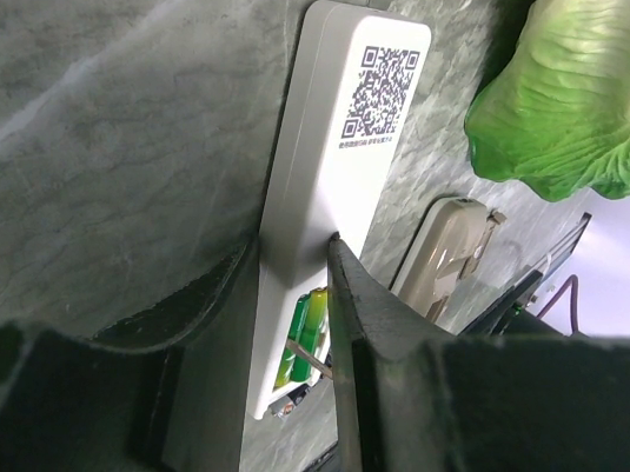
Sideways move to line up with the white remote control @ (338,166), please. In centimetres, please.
1.3 centimetres right or so.
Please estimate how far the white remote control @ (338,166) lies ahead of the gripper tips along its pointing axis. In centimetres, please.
0.9 centimetres from the fingertips.
